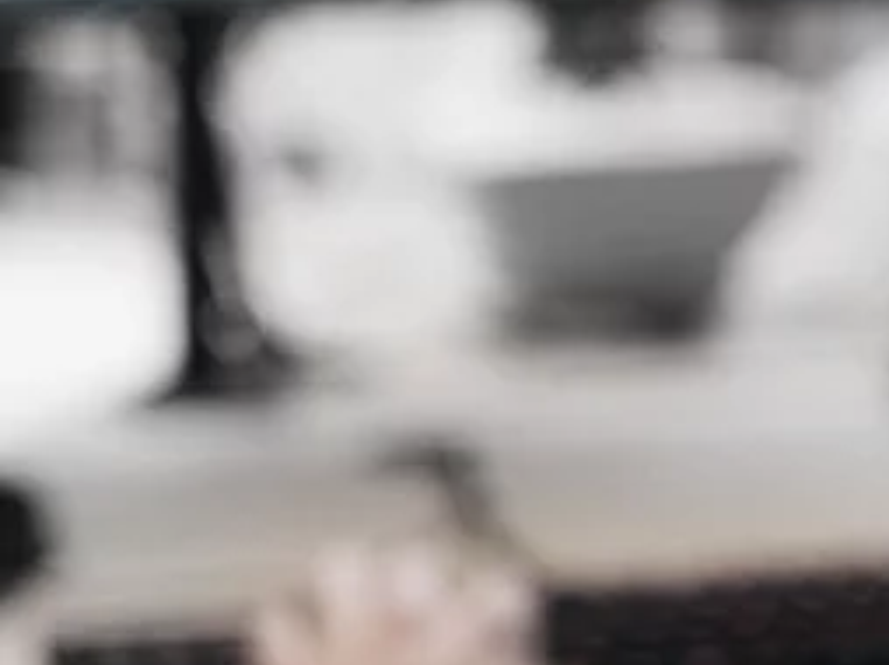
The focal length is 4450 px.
(1) Estimate, in the real 3D scene, the distance from the monitor stand near x=211, y=232 to the keyboard near x=635, y=652.
A) 0.43m
B) 0.71m
Solution: A
(2) The keyboard or the monitor stand near x=211, y=232, which one's closer?
A) the monitor stand
B) the keyboard
Solution: B
